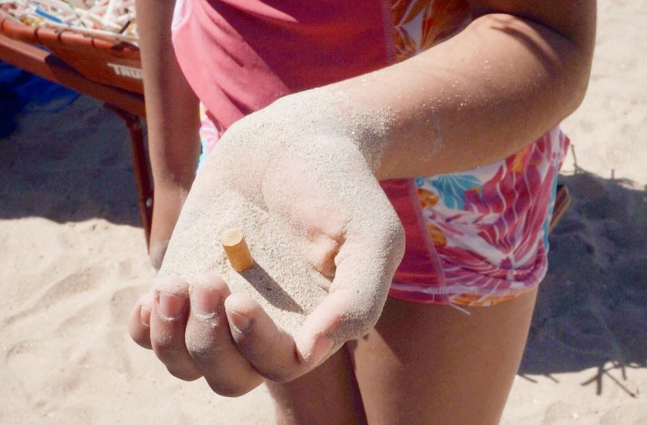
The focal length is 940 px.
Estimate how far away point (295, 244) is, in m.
0.34
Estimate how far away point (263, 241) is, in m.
0.35
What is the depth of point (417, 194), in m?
0.40
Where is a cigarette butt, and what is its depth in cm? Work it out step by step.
Position in the image: (236, 249)
Opposite edges: (227, 229), (245, 270)
Apparent size = √((245 − 227)² + (270 − 229)²) = 45 px
Physical size ≈ 1.6 cm
Distance = focal length × physical size / apparent size = 940 × 1.6 / 45 = 33.4 cm
